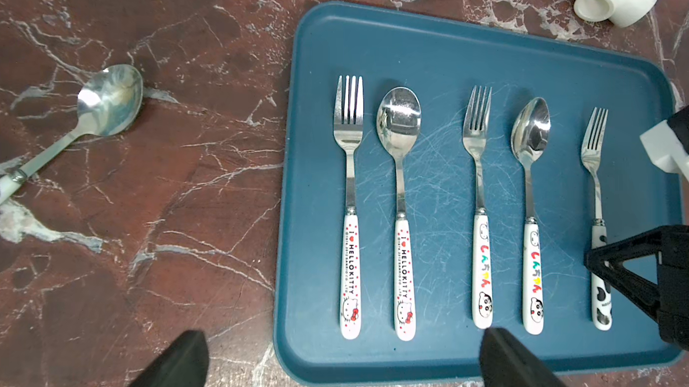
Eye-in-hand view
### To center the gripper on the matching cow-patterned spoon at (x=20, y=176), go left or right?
From what I can see, left.

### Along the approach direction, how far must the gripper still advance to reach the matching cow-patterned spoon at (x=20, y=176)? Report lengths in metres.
0.123m forward.

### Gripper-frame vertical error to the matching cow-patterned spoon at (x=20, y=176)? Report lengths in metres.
Go 0.021m down.

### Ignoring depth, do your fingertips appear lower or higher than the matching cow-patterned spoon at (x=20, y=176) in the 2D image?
The fingertips are lower in the 2D image.

